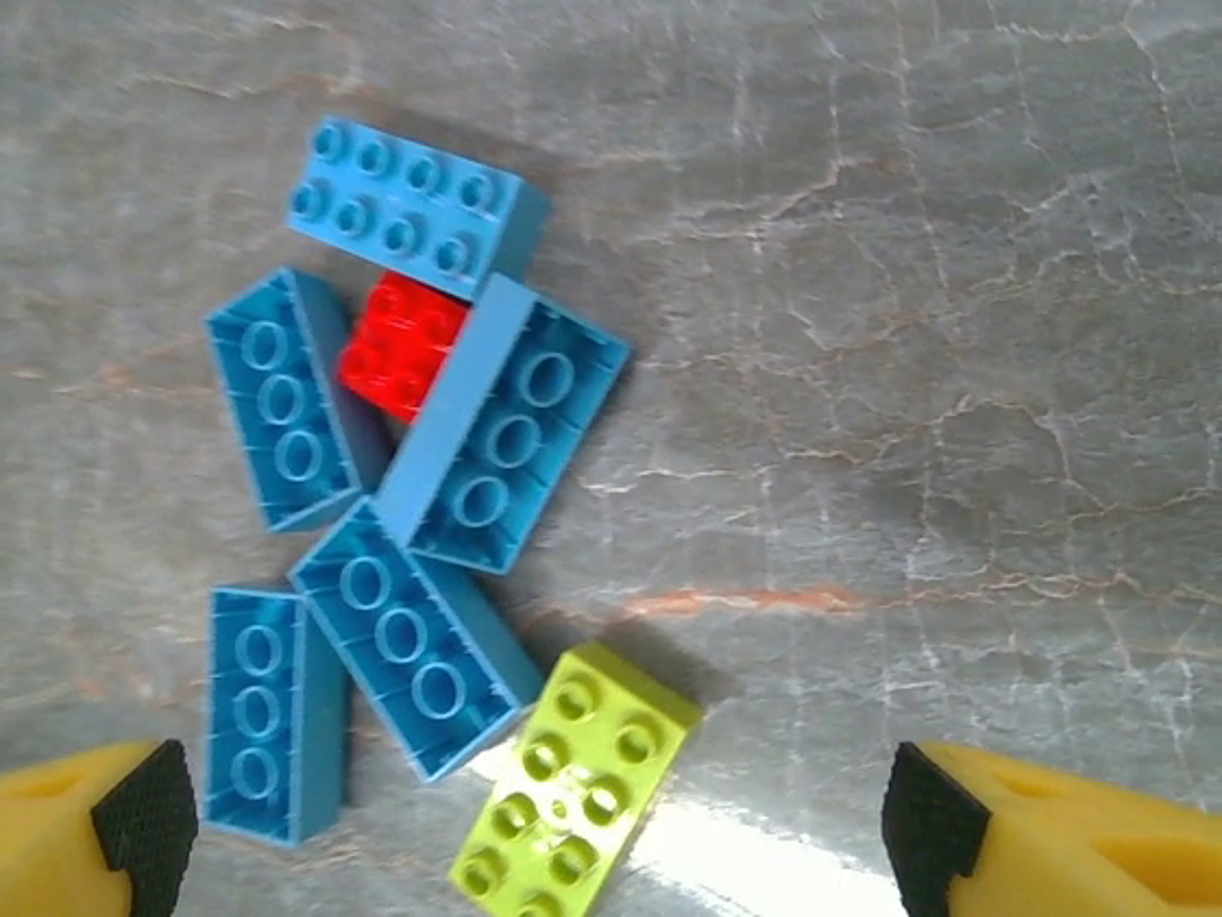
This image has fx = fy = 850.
Jaw opening for the light blue lego at x=434, y=216?
3.1 cm.

Estimate depth: the yellow-green lego at x=604, y=735.
18.6 cm.

